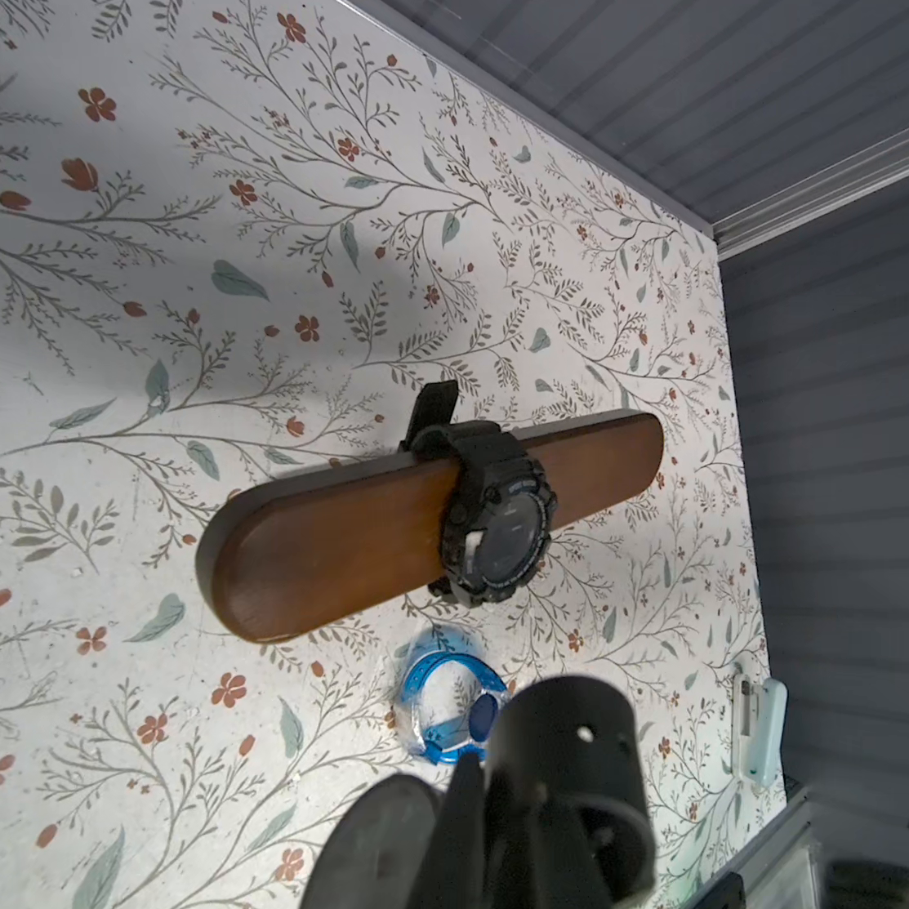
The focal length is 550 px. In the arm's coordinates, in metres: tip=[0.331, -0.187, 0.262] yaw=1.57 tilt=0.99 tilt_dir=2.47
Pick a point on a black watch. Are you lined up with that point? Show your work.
Black watch: pixel (496, 521)
Going straight down, the gripper lands at: (496, 778)
Offset right in the image ≈ 0.067 m
Offset up in the image ≈ 0.056 m
Image right, in the arm's axes = (cos(yaw), sin(yaw)) = (cos(1.57), sin(1.57)) = (0.001, 1.000)
Image up, in the arm's axes = (-sin(yaw), cos(yaw)) = (-1.000, 0.001)
Move = offset right × image right + offset up × image up = 0.067 × (0.001, 1.000) + 0.056 × (-1.000, 0.001) = (-0.056, 0.067) m
Goal = tip + move = (0.331, -0.187) + (-0.056, 0.067) = (0.275, -0.120) m
Length of the move = √((-0.056)² + 0.067²) = 0.087 m
Lined up (within 0.02 m)? 0.087 ≥ 0.02, so no
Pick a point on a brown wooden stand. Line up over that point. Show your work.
Brown wooden stand: pixel (340, 547)
Going straight down, the gripper lands at: (496, 778)
Offset right in the image ≈ 0.013 m (measured parallel to the ground, though from here the point appears left of the landing spot)
Offset up in the image ≈ 0.045 m
Image right, in the arm's axes = (cos(yaw), sin(yaw)) = (cos(1.57), sin(1.57)) = (0.001, 1.000)
Image up, in the arm's axes = (-sin(yaw), cos(yaw)) = (-1.000, 0.001)
Move = offset right × image right + offset up × image up = 0.013 × (0.001, 1.000) + 0.045 × (-1.000, 0.001) = (-0.045, 0.013) m
Goal = tip + move = (0.331, -0.187) + (-0.045, 0.013) = (0.286, -0.174) m
Length of the move = √((-0.045)² + 0.013²) = 0.047 m
Lined up before the move (within 0.02 m)? 0.047 ≥ 0.02, so no
